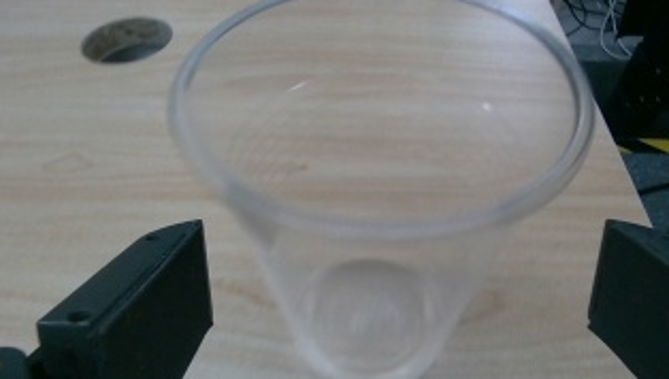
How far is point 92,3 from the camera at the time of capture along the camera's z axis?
305mm

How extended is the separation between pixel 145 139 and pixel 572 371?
194mm

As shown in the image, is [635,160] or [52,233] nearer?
[52,233]

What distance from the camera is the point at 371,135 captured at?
20.2 cm

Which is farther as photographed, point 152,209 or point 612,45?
point 612,45

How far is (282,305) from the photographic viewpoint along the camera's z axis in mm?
157

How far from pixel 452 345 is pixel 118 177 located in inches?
5.93

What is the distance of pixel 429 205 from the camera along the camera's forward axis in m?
0.181

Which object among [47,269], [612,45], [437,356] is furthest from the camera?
[612,45]

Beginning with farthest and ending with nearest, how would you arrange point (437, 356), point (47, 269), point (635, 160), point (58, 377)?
1. point (635, 160)
2. point (47, 269)
3. point (437, 356)
4. point (58, 377)

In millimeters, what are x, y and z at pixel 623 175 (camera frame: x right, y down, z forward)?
(123, -6, 190)

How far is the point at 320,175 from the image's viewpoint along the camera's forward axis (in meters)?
0.194

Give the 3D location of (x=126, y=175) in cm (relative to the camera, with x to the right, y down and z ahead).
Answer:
(-8.7, -0.6, 20.1)

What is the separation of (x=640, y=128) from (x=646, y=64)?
14.9 centimetres

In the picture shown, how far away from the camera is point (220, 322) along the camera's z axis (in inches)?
6.05

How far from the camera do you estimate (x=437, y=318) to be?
0.149 m

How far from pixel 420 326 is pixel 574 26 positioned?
60.38 inches

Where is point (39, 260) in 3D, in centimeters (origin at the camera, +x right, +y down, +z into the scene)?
(-10.8, 2.6, 17.4)

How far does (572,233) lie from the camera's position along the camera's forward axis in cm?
17.2

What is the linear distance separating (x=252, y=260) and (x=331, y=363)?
0.049 meters

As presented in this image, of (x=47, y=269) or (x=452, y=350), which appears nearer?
(x=452, y=350)

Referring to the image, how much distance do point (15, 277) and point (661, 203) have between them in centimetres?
117.5

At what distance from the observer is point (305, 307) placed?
0.153 metres
